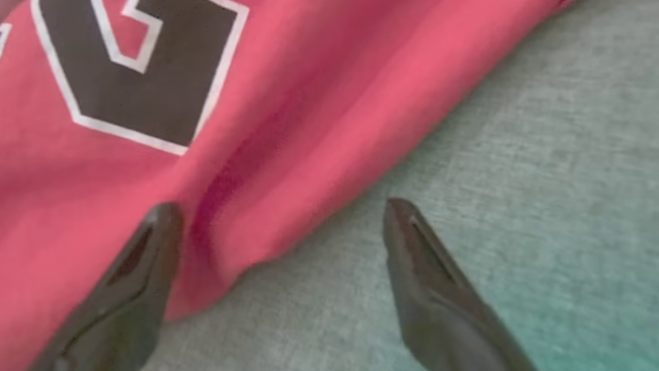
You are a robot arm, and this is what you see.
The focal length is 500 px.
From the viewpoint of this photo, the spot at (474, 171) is 11.3 cm away.
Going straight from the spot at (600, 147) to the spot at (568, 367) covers 4.4 cm.
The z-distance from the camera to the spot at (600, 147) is 10.8 cm.
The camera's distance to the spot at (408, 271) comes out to 8.7 cm.
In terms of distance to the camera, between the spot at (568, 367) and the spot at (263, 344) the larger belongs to the spot at (263, 344).
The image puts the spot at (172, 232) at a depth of 9.3 cm.
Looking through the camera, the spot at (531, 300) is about 10.2 cm away.
